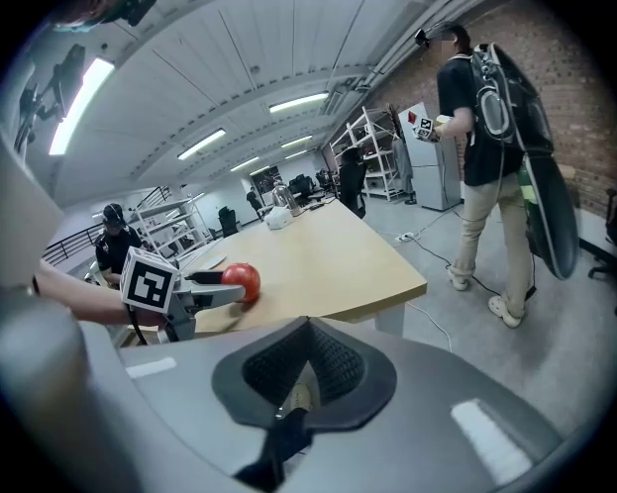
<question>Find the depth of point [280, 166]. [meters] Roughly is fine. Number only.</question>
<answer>5.0</answer>
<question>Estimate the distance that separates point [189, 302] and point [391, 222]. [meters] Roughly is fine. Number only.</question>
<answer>2.4</answer>
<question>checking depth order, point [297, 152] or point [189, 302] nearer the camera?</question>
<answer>point [189, 302]</answer>
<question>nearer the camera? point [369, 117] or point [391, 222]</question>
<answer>point [391, 222]</answer>
